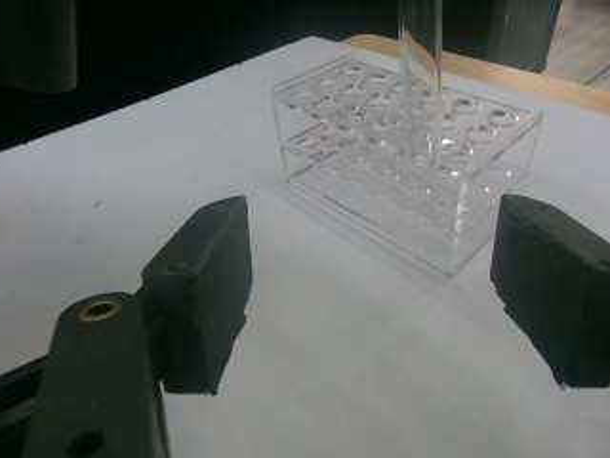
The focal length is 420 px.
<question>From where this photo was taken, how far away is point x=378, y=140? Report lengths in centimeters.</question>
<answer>Approx. 23 cm</answer>
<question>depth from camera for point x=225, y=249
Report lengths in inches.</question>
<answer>Approx. 3 in</answer>
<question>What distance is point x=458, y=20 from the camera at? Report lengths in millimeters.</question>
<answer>Approx. 1326 mm</answer>
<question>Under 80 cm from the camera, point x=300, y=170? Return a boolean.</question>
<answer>True</answer>
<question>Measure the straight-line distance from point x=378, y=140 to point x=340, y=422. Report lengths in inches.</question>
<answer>Approx. 6 in</answer>
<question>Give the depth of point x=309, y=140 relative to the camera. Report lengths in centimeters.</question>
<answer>Approx. 30 cm</answer>
